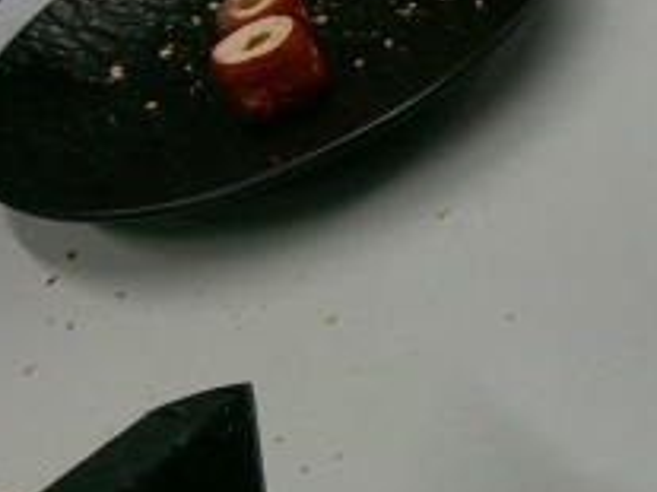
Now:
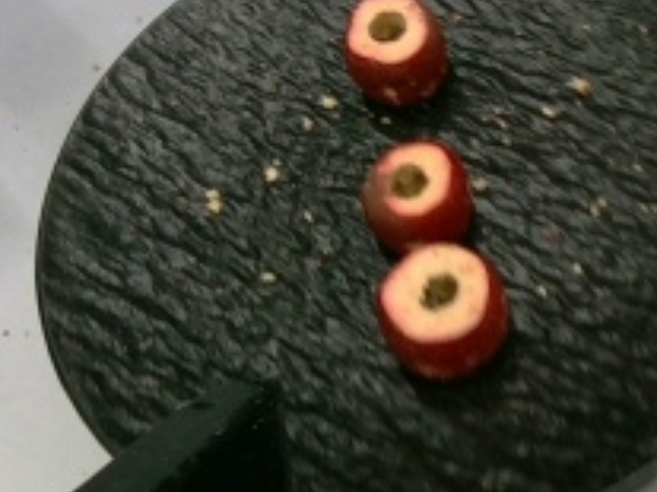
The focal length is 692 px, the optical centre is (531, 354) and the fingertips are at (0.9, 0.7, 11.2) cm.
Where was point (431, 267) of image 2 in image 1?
[253, 31]
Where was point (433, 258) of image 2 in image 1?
[255, 25]
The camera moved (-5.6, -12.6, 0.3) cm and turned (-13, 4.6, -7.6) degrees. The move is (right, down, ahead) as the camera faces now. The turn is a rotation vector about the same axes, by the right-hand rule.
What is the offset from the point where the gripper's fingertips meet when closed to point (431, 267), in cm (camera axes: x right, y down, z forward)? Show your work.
Match in image 1: (253, 31)
Lens distortion: small
With the camera's turn undone = (253, 31) rotated by (13, -4.6, 7.6) degrees = (201, -253)
Parallax in y = -253 - 267 = -520 px
Pixels from centre = -253 - 354 = -607 px
Depth = (focal length * move down - pixels from centre * move ahead) / parallax = (692 * (-12.6) - (-607) * 0.3) / (-520) = (-8719.2 - (-182.1)) / (-520) = -8537.1 / (-520) = 16.4 cm
Right of the camera = (x - centre x) * depth / focal length = (431 - 531) * 16.4 / 692 = -2.4 cm
Down from the camera = (y - centre y) * depth / focal length = (267 - 354) * 16.4 / 692 = -2.1 cm
Offset = (right, down, depth) - fingertips = (-2.4, -2.1, 16.4) - (0.9, 0.7, 11.2) = (-3.3, -2.8, 5.2) cm
Between the fingers? no
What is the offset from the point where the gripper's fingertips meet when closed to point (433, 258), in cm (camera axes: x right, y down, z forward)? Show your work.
Match in image 1: (255, 25)
Lens distortion: small
With the camera's turn undone = (255, 25) rotated by (13, -4.6, 7.6) degrees = (204, -261)
Parallax in y = -261 - 258 = -519 px
Pixels from centre = -261 - 354 = -615 px
Depth = (focal length * move down - pixels from centre * move ahead) / parallax = (692 * (-12.6) - (-615) * 0.3) / (-519) = (-8719.2 - (-184.5)) / (-519) = -8534.7 / (-519) = 16.4 cm
Right of the camera = (x - centre x) * depth / focal length = (433 - 531) * 16.4 / 692 = -2.3 cm
Down from the camera = (y - centre y) * depth / focal length = (258 - 354) * 16.4 / 692 = -2.3 cm
Offset = (right, down, depth) - fingertips = (-2.3, -2.3, 16.4) - (0.9, 0.7, 11.2) = (-3.2, -3.0, 5.2) cm
Between the fingers? no
